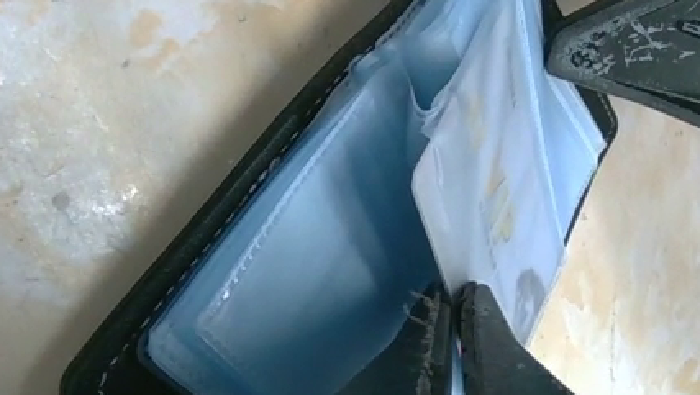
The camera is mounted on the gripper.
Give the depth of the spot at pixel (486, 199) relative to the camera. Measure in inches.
around 5.9 in
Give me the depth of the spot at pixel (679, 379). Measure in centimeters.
around 28.5 cm
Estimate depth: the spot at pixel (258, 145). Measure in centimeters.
around 13.2 cm
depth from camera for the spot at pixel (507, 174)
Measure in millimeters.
around 159 mm
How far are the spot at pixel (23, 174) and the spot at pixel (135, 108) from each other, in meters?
around 0.020 m
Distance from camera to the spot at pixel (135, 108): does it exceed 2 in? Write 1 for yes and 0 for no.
1
